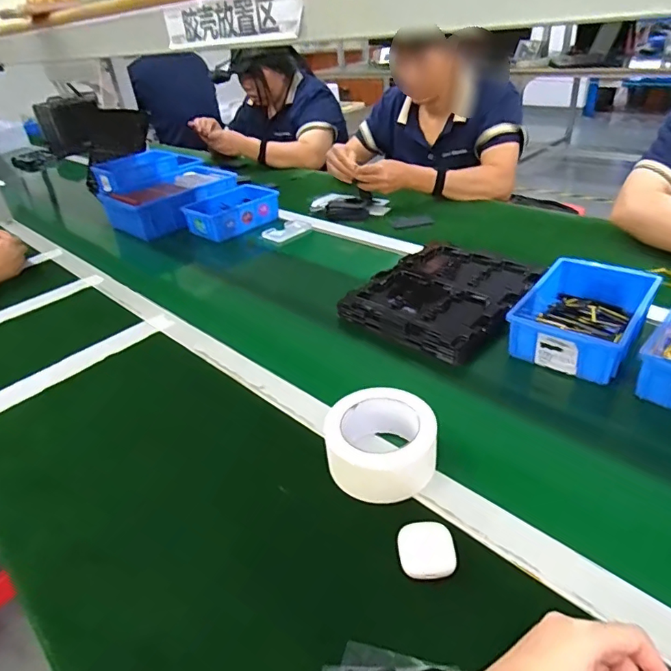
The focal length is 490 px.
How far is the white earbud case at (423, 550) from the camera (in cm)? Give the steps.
Opposite edges: (397, 550), (456, 551)
Real size: about 5.0 cm
Apparent size = sqrt((456 - 397)^2 + (551 - 550)^2) = 59 px
Depth = focal length * real size / apparent size = 490 * 5.0 / 59 = 41.5 cm
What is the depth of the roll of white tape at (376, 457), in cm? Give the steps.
Opposite edges: (380, 387), (380, 504)
Real size: about 12.2 cm
Apparent size = 504 - 387 = 117 px
Depth = focal length * real size / apparent size = 490 * 12.2 / 117 = 51.1 cm
